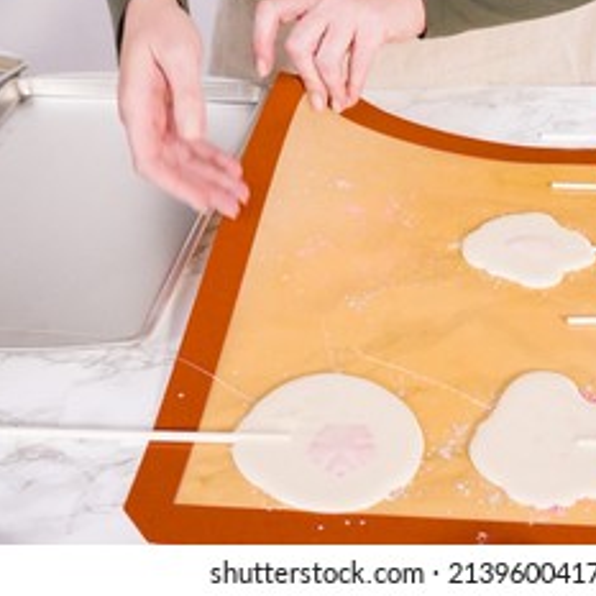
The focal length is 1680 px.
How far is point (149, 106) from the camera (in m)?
1.08
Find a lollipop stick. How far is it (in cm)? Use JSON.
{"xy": [106, 436], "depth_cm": 92.6}
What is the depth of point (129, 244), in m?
1.09
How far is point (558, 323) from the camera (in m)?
1.00
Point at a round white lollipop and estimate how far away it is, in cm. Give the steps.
Pixel: (331, 443)
Opposite edges: (234, 446), (423, 441)
Size in pixels = sqrt((423 - 234)**2 + (446 - 441)**2) = 189 px
Physical size ~ 10.3 cm
Depth = focal length * physical size / size in pixels = 1680 * 10.3 / 189 = 91.6 cm
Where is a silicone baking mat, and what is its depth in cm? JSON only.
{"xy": [402, 328], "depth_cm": 99.7}
